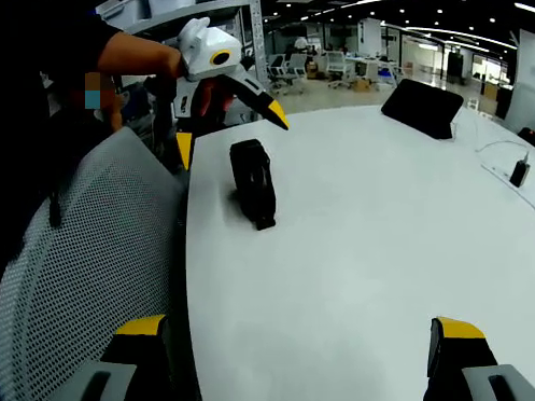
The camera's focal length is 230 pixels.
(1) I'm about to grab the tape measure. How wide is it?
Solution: around 4.4 cm
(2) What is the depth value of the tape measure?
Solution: around 27.1 cm
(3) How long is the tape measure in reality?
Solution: around 11.5 cm
